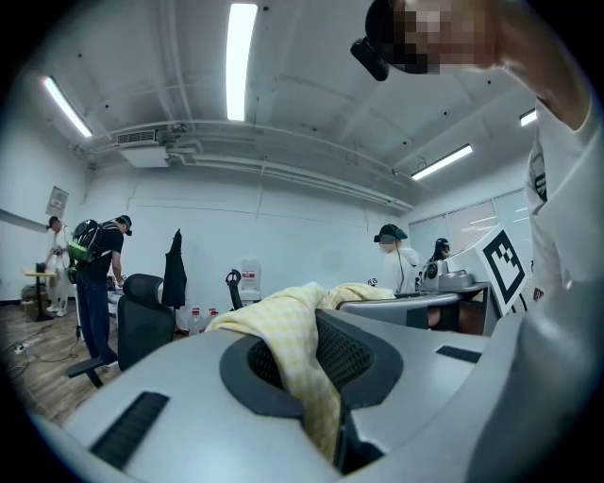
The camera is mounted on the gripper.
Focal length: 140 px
1. Can you tell how far the spot at pixel 172,224 is from the camera? [m]
1.80m
2. How far from the camera would you say the spot at pixel 321,200 is? [m]
2.75m
3. From the spot at pixel 366,173, how far is the spot at pixel 412,166? [m]
1.12m
